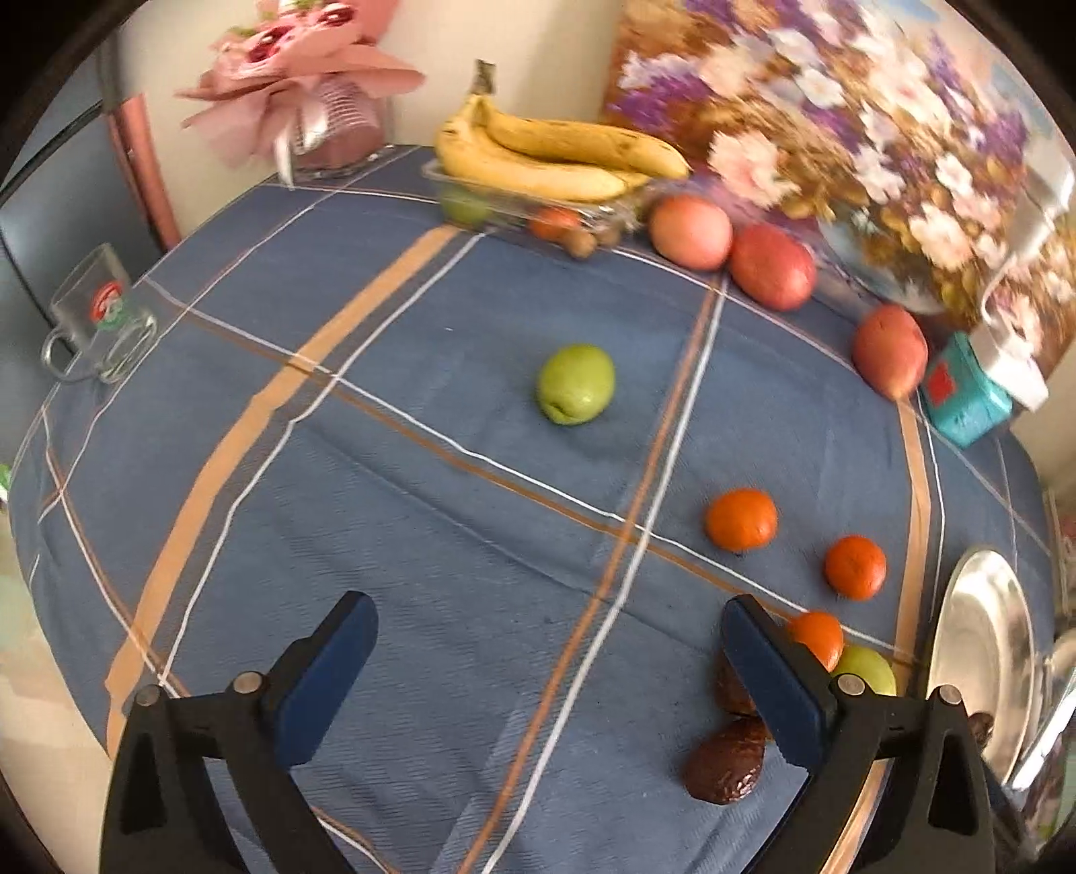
1. Can you estimate how wide the green apple at (x=575, y=384) actually is? Measure in cm. Format: JSON
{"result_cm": 4.8}
2. Give me the range from the camera to the green apple at (x=575, y=384). Measure in cm. Format: JSON
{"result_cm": 20.5}
3. Not the pixel distance, the real one: how far is the green apple at (x=575, y=384) from the desk at (x=417, y=485)? Measure in cm. Format: JSON
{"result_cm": 9.4}
